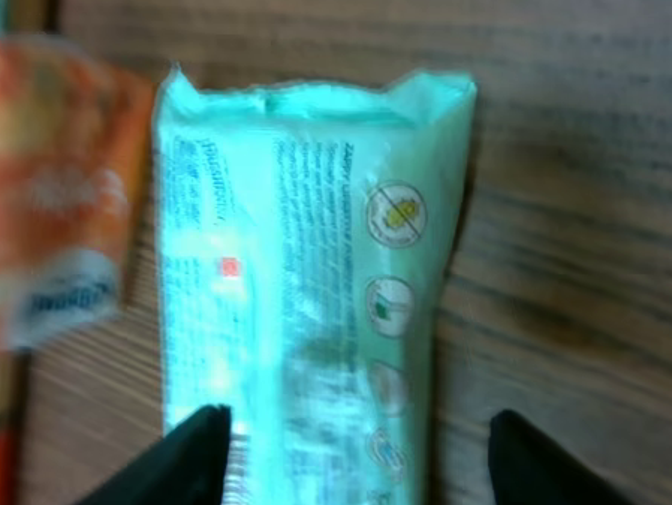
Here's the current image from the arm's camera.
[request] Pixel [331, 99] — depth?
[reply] Roughly 104 mm
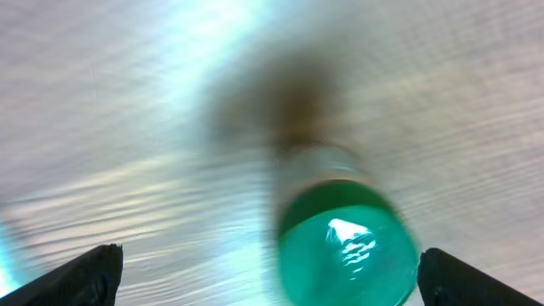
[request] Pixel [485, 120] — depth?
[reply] Roughly 201 mm
